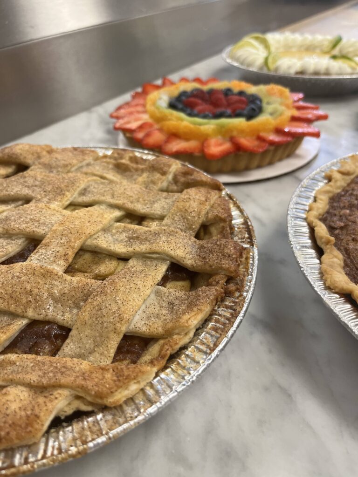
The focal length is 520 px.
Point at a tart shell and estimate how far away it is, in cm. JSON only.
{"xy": [237, 157], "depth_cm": 61.3}
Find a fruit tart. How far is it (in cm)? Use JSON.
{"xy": [217, 121], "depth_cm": 62.3}
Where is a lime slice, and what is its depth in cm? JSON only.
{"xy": [245, 45], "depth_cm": 86.8}
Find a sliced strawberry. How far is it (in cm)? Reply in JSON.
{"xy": [299, 129], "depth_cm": 62.5}
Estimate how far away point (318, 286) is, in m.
0.428
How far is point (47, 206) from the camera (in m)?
0.472
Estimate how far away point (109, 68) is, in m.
0.774
